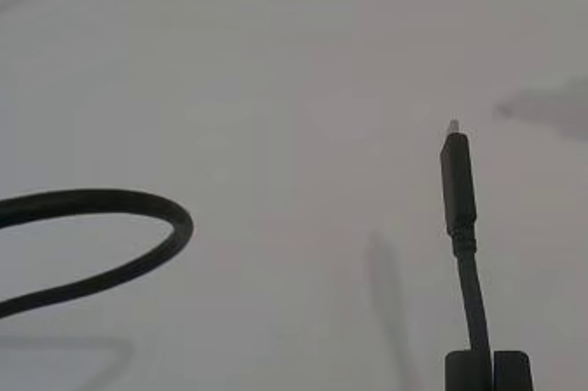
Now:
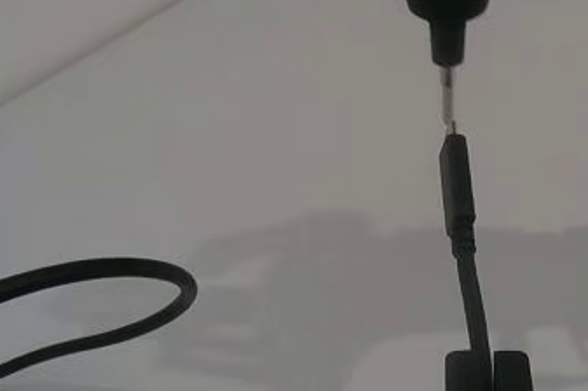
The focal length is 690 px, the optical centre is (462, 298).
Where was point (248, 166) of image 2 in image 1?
[246, 91]
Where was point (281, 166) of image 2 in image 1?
[283, 91]
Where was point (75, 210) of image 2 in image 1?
[50, 138]
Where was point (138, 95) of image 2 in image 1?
[117, 12]
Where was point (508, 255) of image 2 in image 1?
[546, 188]
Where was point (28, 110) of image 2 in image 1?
out of view
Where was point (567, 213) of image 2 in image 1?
out of view
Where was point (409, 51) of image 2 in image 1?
out of view
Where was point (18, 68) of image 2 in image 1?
out of view
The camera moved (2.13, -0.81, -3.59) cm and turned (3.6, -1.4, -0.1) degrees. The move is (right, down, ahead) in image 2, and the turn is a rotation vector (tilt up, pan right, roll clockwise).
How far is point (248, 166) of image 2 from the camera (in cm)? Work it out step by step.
In image 1: (246, 91)
Lens distortion: small
Without the rotation = (246, 91) rotated by (-3.6, 1.4, 0.1) degrees = (268, 138)
Parallax in y = 138 − 166 = -28 px
Pixels from centre = 138 − 298 = -160 px
Depth = (focal length × move down − pixels from centre × move ahead) / parallax = (690 × (-0.81) − (-160) × (-3.59)) / (-28) = (-558.9 − 574.4) / (-28) = -1133.3 / (-28) = 40.5 cm
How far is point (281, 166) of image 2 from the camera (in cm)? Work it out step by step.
In image 1: (283, 91)
Lens distortion: small
Without the rotation = (283, 91) rotated by (-3.6, 1.4, 0.1) degrees = (304, 138)
Parallax in y = 138 − 166 = -28 px
Pixels from centre = 138 − 298 = -160 px
Depth = (focal length × move down − pixels from centre × move ahead) / parallax = (690 × (-0.81) − (-160) × (-3.59)) / (-28) = (-558.9 − 574.4) / (-28) = -1133.3 / (-28) = 40.5 cm
